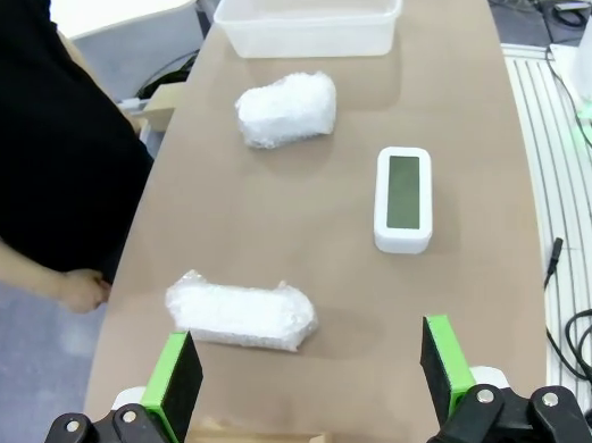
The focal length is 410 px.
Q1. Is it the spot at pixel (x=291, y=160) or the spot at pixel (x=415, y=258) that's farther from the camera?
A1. spot at pixel (x=291, y=160)

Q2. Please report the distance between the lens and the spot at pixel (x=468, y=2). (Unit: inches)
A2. 28.9

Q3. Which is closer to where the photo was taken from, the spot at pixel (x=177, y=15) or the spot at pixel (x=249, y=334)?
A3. spot at pixel (x=249, y=334)

